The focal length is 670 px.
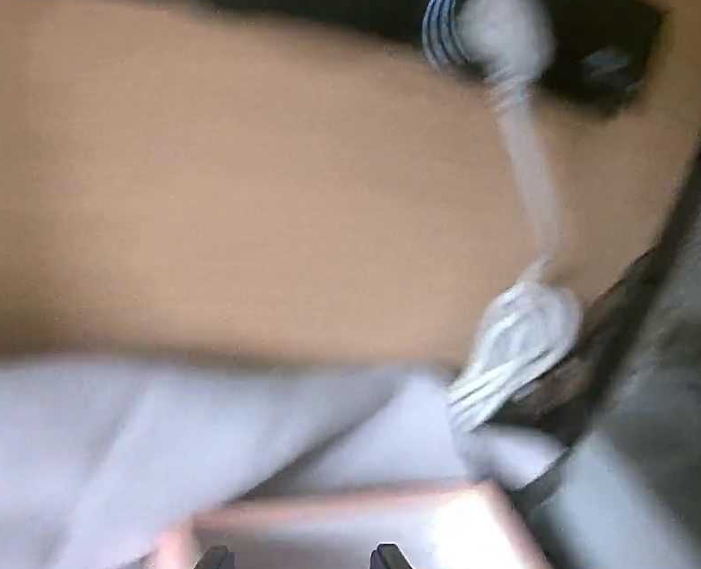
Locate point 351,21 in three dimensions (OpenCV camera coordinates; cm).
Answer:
(0.2, -12.8, 30.7)

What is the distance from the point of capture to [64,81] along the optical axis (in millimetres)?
276

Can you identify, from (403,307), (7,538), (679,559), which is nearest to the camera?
(7,538)

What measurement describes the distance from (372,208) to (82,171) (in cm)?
15.9

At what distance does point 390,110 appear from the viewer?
351mm

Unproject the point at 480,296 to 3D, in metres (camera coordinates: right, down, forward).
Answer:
(0.087, 0.006, 0.443)

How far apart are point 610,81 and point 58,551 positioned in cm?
41.1

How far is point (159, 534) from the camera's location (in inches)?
12.61

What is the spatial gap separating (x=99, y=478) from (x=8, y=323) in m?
0.094

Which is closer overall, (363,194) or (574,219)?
(363,194)

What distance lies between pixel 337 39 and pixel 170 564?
10.81 inches

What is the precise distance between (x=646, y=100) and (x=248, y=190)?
0.271 metres

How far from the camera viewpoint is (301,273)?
379 millimetres

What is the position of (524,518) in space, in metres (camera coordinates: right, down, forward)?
(0.116, 0.149, 0.410)

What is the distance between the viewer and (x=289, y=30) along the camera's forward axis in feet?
1.011

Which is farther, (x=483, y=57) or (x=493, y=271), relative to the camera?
(x=493, y=271)

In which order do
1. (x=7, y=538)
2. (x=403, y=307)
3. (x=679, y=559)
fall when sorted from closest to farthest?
1. (x=7, y=538)
2. (x=679, y=559)
3. (x=403, y=307)

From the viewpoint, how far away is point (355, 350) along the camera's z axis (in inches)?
16.57

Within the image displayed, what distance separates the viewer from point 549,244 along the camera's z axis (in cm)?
44.4

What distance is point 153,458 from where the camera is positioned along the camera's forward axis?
1.057 ft

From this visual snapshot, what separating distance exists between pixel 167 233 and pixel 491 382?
0.728 ft

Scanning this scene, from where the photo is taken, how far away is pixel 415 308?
0.426 m
